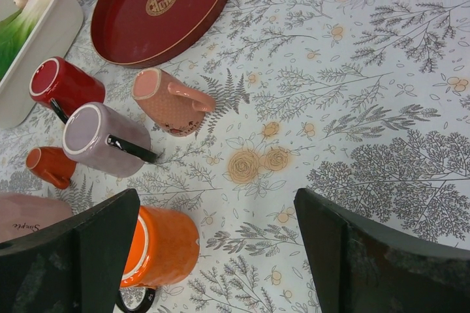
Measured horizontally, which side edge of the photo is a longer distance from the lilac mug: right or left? Right.
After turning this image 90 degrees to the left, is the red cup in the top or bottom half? Bottom.
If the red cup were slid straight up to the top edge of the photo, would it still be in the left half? Yes.
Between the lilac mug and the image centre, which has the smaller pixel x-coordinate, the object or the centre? The object.
